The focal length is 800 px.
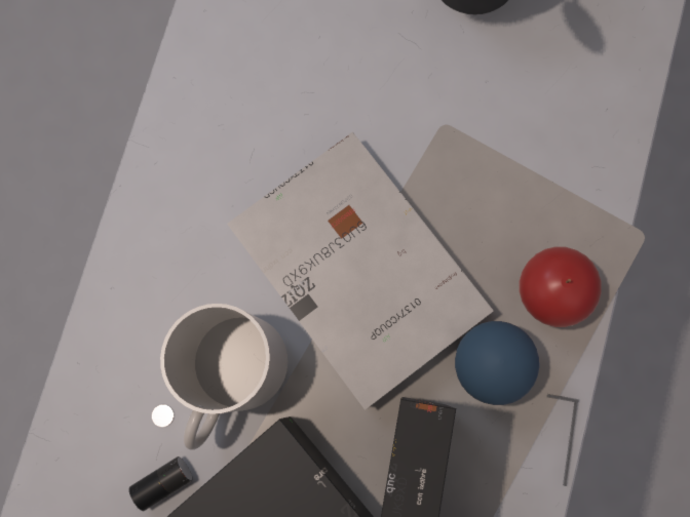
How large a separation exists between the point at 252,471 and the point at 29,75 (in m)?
1.350

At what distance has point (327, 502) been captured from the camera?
0.664m

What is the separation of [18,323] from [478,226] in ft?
3.952

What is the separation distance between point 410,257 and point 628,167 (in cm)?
23.5

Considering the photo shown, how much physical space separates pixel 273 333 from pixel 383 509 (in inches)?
8.49

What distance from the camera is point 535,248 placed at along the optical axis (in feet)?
2.462

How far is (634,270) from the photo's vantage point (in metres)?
1.572

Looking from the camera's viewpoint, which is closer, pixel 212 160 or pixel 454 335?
pixel 454 335

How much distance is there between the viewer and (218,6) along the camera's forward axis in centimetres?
81.8

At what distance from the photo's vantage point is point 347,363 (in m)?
0.713

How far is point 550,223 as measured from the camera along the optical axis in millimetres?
753

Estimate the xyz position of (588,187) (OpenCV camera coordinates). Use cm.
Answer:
(23.6, -6.9, 75.8)

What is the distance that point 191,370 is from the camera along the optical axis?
0.740 meters

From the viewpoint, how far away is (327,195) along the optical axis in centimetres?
74.0

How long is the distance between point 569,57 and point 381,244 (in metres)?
0.272

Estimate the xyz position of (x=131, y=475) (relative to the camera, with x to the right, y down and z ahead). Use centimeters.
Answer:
(-19.6, 20.1, 74.8)

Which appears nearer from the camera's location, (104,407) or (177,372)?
(177,372)

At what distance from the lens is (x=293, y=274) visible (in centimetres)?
73.0

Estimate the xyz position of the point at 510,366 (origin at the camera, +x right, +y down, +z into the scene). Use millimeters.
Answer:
(139, 91, 662)

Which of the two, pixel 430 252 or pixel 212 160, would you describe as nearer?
pixel 430 252

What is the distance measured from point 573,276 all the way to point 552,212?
98mm
